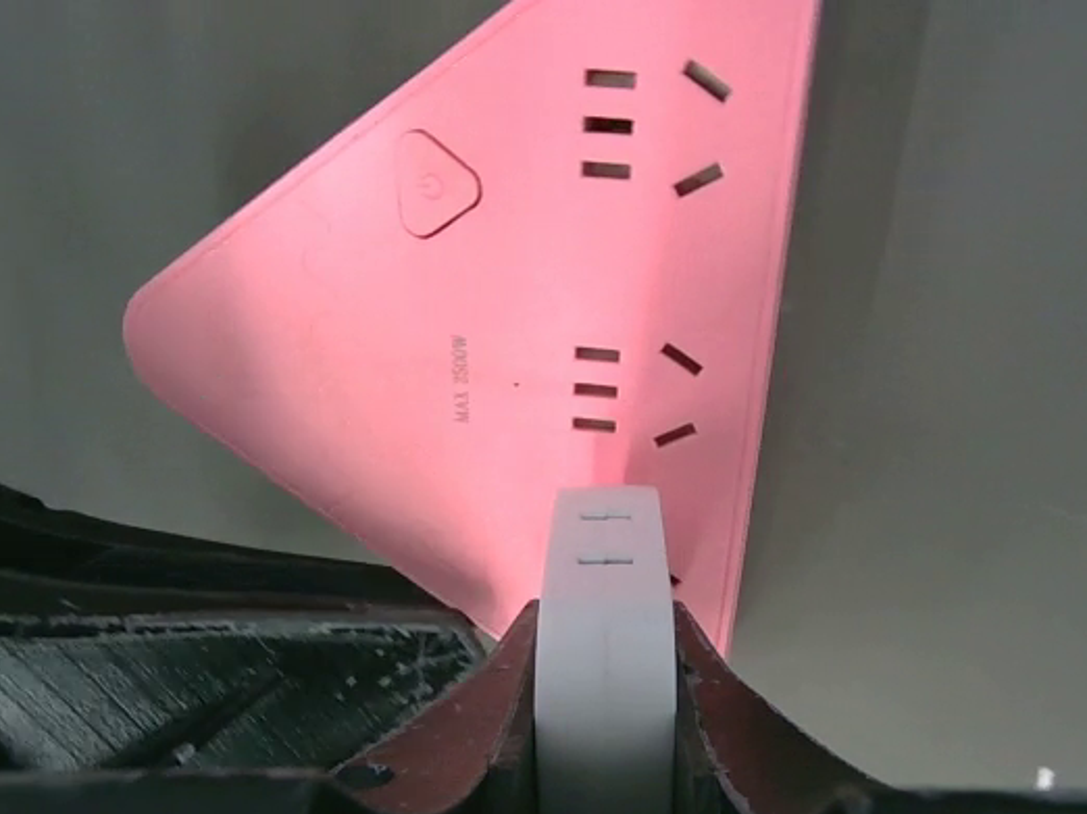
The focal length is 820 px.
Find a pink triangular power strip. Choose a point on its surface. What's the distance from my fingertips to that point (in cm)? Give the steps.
Where the fingertips would meet: pixel (612, 617), depth ≈ 14.9 cm
Pink triangular power strip: pixel (504, 296), depth ≈ 13.1 cm
Ahead = object depth − fingertip depth = 13.1 − 14.9 = -1.8 cm
Right of the fingertips ≈ -1.7 cm
Down from the fingertips ≈ -5.4 cm
Total distance = √(ahead² + right² + down²) = √((-1.8)² + (-1.7)² + (-5.4)²) = 5.9 cm
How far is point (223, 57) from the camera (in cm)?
17.0
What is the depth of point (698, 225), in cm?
12.6
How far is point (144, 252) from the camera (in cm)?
19.7
